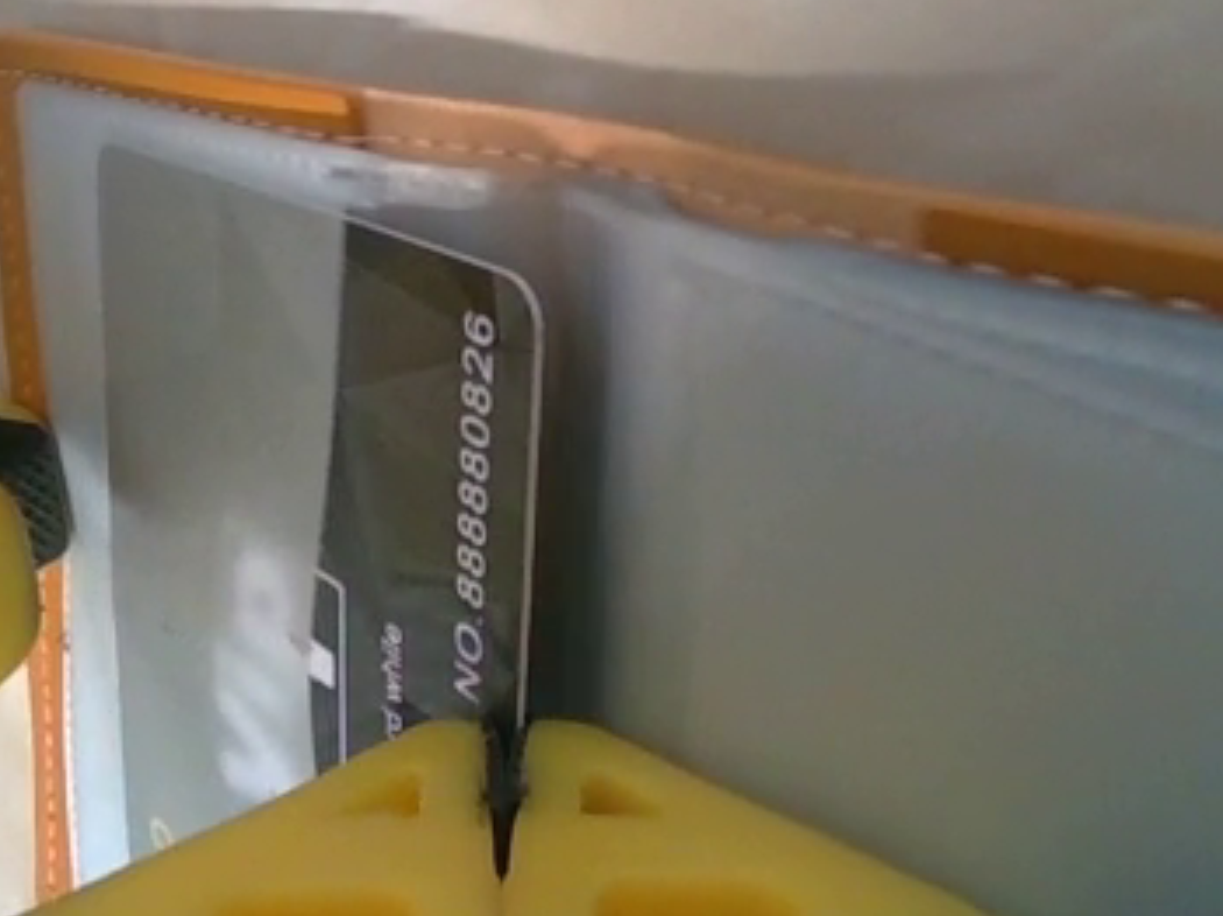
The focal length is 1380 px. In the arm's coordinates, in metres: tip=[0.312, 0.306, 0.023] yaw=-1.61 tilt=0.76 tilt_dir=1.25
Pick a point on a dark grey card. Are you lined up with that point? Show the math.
Dark grey card: pixel (428, 512)
Spot straight below the gripper: (583, 749)
Offset right in the picture ≈ -0.013 m
Offset up in the picture ≈ 0.016 m
Picture right, in the arm's axes = (cos(yaw), sin(yaw)) = (cos(-1.61), sin(-1.61)) = (-0.039, -0.999)
Picture up, in the arm's axes = (-sin(yaw), cos(yaw)) = (0.999, -0.039)
Move = offset right × picture right + offset up × picture up = -0.013 × (-0.039, -0.999) + 0.016 × (0.999, -0.039) = (0.016, 0.012) m
New position = tip + move = (0.312, 0.306) + (0.016, 0.012) = (0.328, 0.318) m
Length of the move = √(0.016² + 0.012²) = 0.02000 m
Lined up (within 0.02 m)? 0.02000 ≥ 0.02, so no
